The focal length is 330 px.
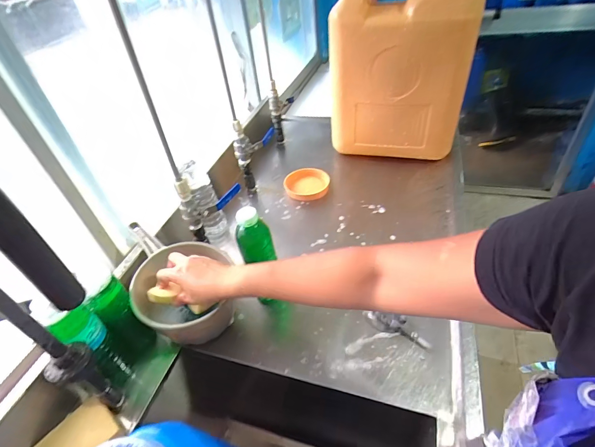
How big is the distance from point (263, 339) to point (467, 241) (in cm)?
39.5

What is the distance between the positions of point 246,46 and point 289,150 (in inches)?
13.24

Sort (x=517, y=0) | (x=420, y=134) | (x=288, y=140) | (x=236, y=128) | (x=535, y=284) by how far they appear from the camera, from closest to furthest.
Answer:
1. (x=535, y=284)
2. (x=236, y=128)
3. (x=420, y=134)
4. (x=288, y=140)
5. (x=517, y=0)

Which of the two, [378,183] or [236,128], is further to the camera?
[378,183]

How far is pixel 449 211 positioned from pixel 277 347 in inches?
19.41

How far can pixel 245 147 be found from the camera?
2.627 feet

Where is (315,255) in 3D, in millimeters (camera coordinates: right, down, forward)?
(25, 44, 458)

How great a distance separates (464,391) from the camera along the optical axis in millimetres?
489

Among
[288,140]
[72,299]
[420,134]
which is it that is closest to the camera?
[72,299]

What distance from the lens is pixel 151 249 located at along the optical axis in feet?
1.991

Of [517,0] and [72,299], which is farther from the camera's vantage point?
[517,0]

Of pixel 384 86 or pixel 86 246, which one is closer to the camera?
pixel 86 246

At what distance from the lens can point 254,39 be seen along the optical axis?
0.995m

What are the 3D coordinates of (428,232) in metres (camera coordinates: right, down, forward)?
(0.289, 0.021, 0.736)

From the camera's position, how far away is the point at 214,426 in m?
0.812

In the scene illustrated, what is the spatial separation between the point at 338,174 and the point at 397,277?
546 millimetres

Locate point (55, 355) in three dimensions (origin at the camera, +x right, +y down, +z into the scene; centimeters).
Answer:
(-29.9, 16.4, 41.4)

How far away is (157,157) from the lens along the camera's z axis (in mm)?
643

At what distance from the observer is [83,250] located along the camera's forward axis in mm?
638

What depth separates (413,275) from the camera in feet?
1.161

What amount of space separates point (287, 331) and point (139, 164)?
42.4cm

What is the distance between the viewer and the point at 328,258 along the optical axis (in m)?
0.448

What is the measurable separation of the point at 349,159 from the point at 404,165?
5.94 inches
